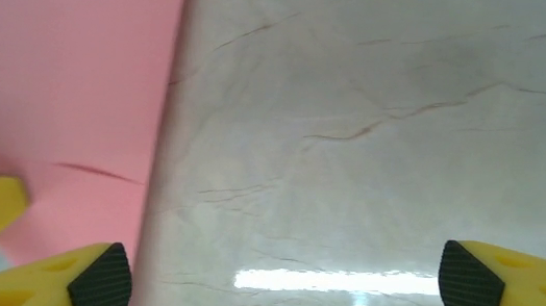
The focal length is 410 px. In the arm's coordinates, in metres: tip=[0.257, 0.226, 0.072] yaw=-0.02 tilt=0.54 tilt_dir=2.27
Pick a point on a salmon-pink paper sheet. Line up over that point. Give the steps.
Salmon-pink paper sheet: at (66, 18)
Spot straight below the gripper: (346, 193)
Error right in the image ~ -0.126 m
Error up in the image ~ 0.072 m
Image right, in the arm's axes = (cos(yaw), sin(yaw)) = (cos(-0.02), sin(-0.02)) = (1.000, -0.020)
Image up, in the arm's axes = (-sin(yaw), cos(yaw)) = (0.020, 1.000)
Move = error right * image right + error up * image up = -0.126 * (1.000, -0.020) + 0.072 * (0.020, 1.000) = (-0.125, 0.075) m
Goal = tip + move = (0.257, 0.226) + (-0.125, 0.075) = (0.132, 0.301) m
Distance to move = sqrt((-0.125)**2 + 0.075**2) = 0.146 m
Lined up already (within 0.02 m)? 0.146 >= 0.02, so no
